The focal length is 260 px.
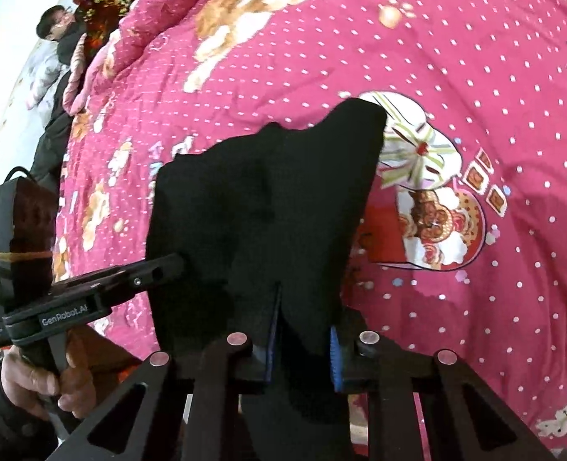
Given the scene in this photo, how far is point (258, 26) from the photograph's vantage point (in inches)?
9.23

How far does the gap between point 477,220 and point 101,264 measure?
53.9 cm

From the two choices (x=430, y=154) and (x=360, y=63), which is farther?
(x=360, y=63)

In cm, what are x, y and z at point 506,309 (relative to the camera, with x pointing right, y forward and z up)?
(12.6, 9.9, -4.7)

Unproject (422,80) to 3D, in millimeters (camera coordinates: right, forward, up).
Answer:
(100, 143, 110)

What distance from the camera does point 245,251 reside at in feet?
0.492

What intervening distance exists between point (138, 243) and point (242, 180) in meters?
0.272

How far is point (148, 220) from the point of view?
0.987ft

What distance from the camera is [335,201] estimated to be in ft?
0.331

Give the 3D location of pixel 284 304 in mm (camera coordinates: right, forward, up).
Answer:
(0, 107, -31)

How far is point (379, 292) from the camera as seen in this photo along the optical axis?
150 millimetres

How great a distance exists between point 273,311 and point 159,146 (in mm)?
303

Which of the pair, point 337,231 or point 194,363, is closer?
point 194,363

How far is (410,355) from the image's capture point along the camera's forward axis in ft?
0.218

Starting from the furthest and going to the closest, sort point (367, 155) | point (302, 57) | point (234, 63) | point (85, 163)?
point (85, 163) → point (234, 63) → point (302, 57) → point (367, 155)

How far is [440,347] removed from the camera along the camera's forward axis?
0.123 metres

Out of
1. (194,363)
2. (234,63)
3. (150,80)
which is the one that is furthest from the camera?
(150,80)

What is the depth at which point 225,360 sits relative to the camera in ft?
0.224

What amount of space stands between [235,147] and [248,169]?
2.4cm

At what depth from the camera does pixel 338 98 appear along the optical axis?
173mm

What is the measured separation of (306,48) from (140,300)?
37.3 centimetres

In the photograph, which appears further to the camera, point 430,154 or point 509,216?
point 430,154

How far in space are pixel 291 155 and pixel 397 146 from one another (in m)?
0.079
